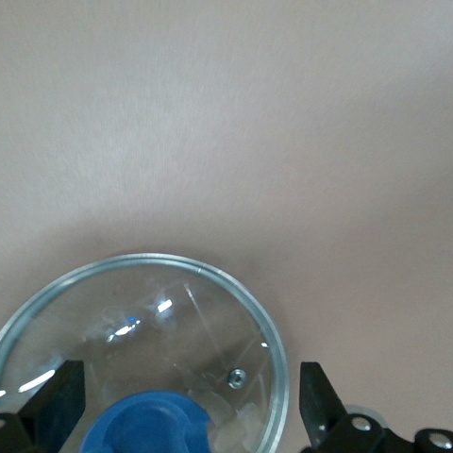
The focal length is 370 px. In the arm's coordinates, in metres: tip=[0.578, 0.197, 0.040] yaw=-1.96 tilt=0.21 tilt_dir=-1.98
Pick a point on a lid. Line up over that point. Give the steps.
Lid: pixel (154, 321)
Spot straight below the gripper: (183, 333)
Offset right in the image ≈ -0.015 m
Offset up in the image ≈ 0.009 m
Image right, in the arm's axes = (cos(yaw), sin(yaw)) = (cos(-1.96), sin(-1.96)) = (-0.379, -0.925)
Image up, in the arm's axes = (-sin(yaw), cos(yaw)) = (0.925, -0.379)
Move = offset right * image right + offset up * image up = -0.015 * (-0.379, -0.925) + 0.009 * (0.925, -0.379) = (0.014, 0.010) m
Target = tip + move = (0.578, 0.197) + (0.014, 0.010) = (0.592, 0.207) m
Length of the move = sqrt(0.014^2 + 0.010^2) = 0.017 m
Lined up before moving (within 0.02 m)? 0.017 < 0.02, so yes
